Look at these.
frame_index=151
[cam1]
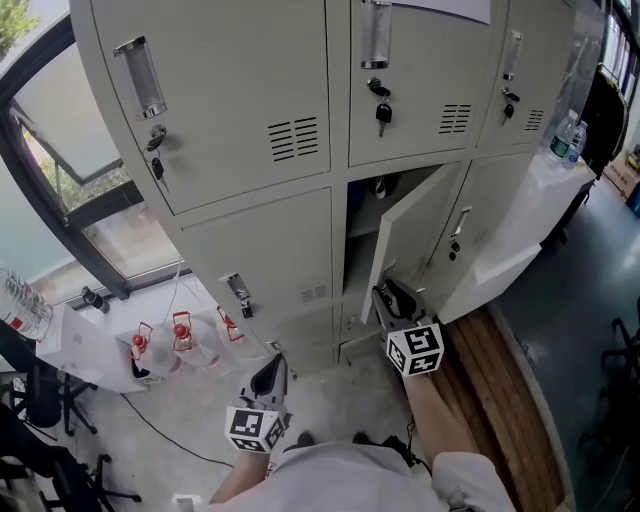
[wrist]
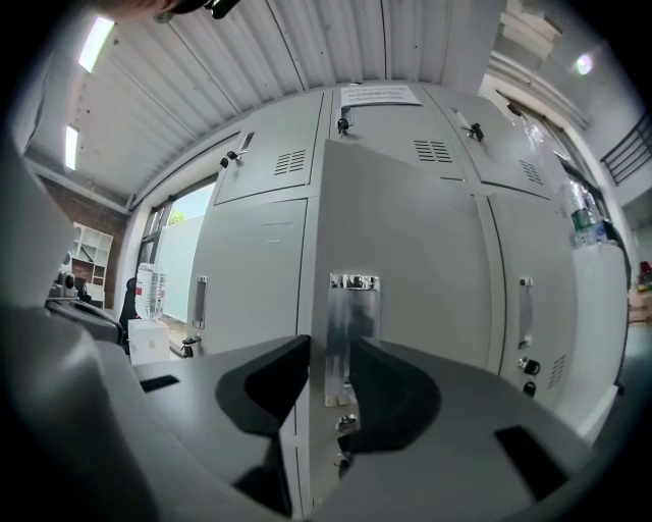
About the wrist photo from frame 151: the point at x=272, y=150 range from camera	317 mm.
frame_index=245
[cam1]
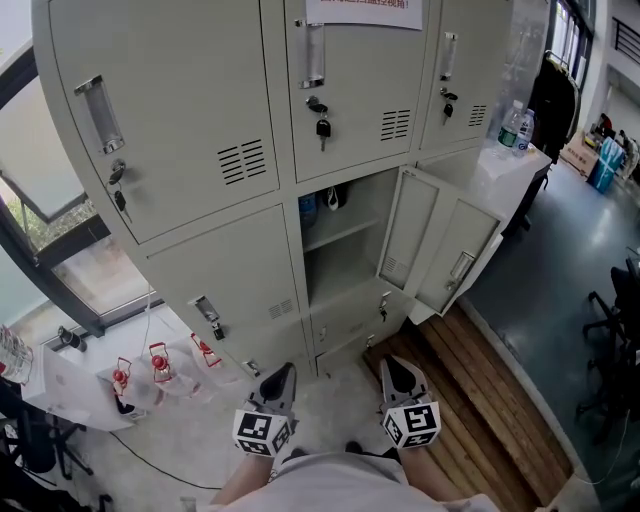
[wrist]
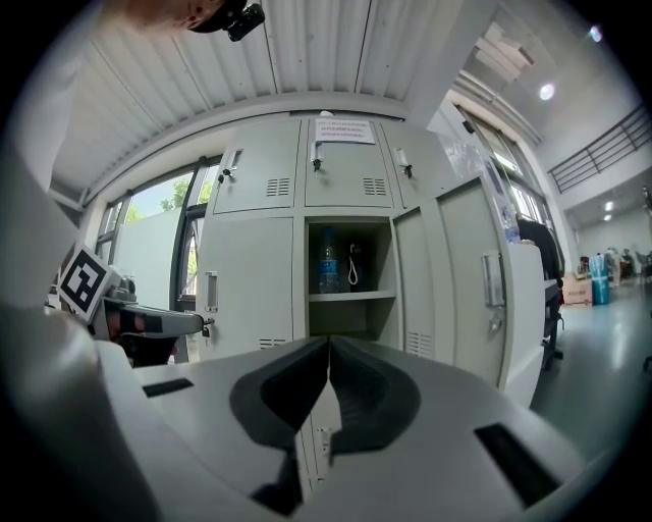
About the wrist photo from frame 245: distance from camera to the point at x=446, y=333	256 mm.
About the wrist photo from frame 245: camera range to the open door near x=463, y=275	234 mm.
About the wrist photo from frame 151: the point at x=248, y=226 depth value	273 mm.
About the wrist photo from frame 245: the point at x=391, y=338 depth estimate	448 mm.
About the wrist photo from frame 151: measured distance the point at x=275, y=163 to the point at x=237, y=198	117 mm.
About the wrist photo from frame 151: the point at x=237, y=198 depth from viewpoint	306 mm.
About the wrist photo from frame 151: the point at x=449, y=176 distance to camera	208 mm.
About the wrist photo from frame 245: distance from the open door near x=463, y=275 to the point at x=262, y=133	766 mm.
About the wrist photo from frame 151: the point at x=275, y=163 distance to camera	301 mm.
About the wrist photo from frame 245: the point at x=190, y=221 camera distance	1151 mm.
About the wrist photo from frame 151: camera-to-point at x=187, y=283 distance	1261 mm.
